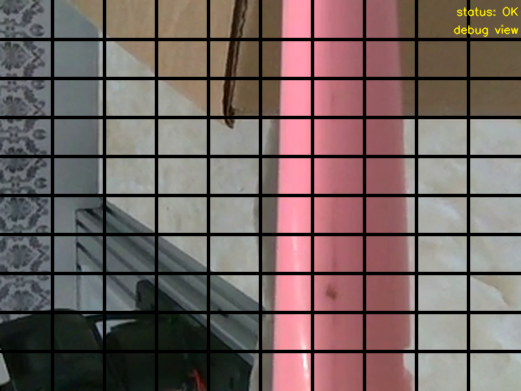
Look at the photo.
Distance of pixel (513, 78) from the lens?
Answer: 185 millimeters.
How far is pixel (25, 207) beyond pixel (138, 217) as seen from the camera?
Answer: 142 millimeters.
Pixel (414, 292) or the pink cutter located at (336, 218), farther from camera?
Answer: Pixel (414, 292).
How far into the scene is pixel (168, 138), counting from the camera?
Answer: 552 millimeters.
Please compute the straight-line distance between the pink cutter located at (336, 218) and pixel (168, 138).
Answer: 506 millimeters.
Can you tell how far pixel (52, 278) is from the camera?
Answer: 806 millimeters.
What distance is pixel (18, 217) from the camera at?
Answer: 767 millimeters.
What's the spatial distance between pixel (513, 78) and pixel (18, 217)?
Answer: 691 millimeters.
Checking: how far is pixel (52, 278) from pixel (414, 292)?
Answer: 602 millimeters.
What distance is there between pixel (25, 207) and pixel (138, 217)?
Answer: 214 millimeters.
